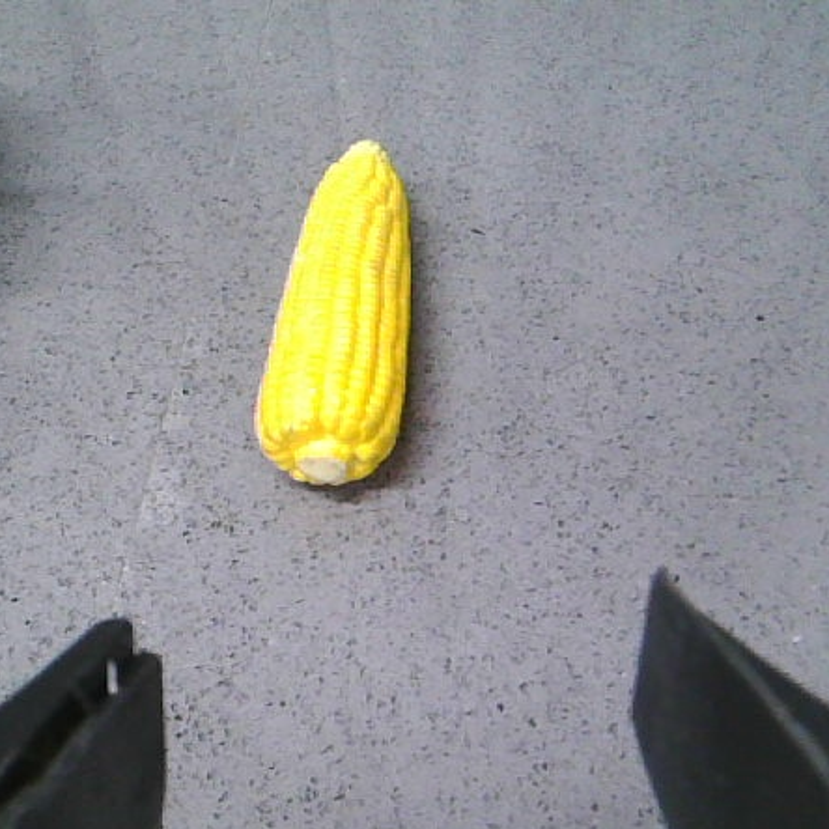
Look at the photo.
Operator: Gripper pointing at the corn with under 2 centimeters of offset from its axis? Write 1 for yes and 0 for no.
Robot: 0
